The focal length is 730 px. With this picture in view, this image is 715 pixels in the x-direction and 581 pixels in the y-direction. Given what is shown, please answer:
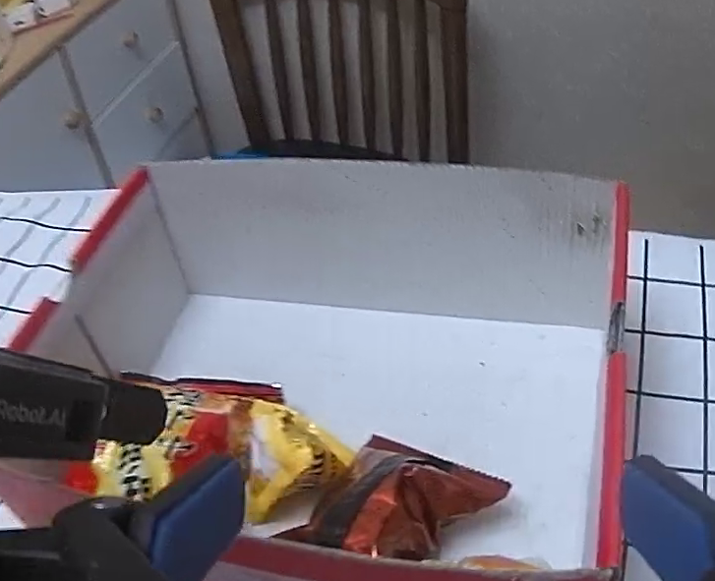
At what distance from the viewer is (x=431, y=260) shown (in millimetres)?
411

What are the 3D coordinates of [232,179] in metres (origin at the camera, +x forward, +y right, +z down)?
(0.411, -0.072, -0.063)

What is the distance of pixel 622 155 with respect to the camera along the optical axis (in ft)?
3.767

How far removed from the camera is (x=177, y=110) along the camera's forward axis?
1205 millimetres

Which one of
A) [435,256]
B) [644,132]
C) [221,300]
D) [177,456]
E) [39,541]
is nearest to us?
[39,541]

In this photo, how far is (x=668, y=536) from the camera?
99mm

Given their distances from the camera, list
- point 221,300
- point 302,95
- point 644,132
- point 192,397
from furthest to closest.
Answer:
point 302,95, point 644,132, point 221,300, point 192,397

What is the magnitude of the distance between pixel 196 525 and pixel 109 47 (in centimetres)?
103.9

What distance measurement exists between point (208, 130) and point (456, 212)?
101.3cm

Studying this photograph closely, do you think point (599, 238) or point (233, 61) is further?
point (233, 61)

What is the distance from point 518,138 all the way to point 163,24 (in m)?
0.624

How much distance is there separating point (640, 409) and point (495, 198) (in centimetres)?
13.8

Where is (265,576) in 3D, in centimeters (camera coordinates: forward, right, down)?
(26.7, -3.7, 11.0)

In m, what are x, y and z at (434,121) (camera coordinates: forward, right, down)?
(1.106, 0.116, -0.261)

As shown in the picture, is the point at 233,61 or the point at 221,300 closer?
the point at 221,300

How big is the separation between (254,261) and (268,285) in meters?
0.020

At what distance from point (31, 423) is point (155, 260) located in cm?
31.5

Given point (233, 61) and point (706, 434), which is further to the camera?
point (233, 61)

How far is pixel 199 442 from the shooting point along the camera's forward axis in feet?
1.126

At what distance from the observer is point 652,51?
3.313ft

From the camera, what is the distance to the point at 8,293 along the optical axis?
1.729 feet

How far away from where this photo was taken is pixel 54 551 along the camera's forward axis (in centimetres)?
8.4

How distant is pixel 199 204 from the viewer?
0.430m
